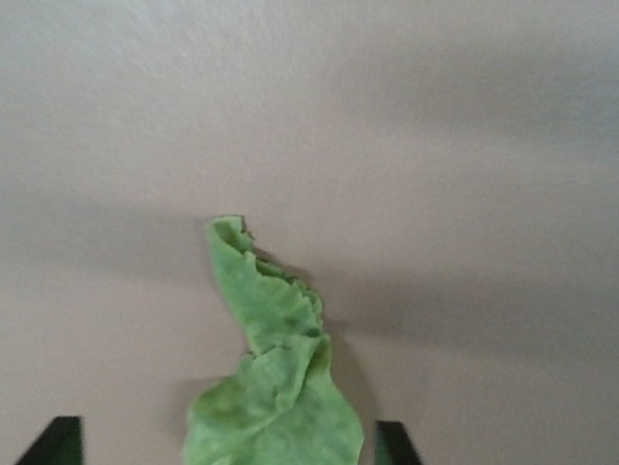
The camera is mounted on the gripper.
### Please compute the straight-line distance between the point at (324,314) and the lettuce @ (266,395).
roughly 5.0 centimetres

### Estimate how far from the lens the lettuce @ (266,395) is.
28.2 centimetres, roughly.

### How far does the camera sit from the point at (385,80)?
I'd estimate 24.4 centimetres.

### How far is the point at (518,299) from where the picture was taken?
26.7 centimetres, roughly.

